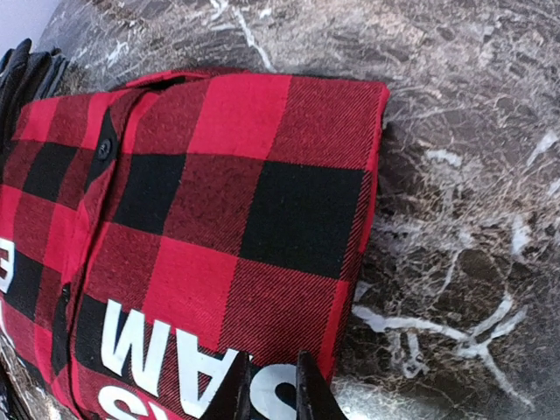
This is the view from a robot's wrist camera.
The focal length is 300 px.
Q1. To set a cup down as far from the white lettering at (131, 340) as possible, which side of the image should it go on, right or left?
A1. Right.

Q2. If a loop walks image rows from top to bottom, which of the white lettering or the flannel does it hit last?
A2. The white lettering.

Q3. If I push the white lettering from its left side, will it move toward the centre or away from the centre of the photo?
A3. Toward the centre.

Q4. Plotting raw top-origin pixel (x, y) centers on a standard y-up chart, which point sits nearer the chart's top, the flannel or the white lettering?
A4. The white lettering.

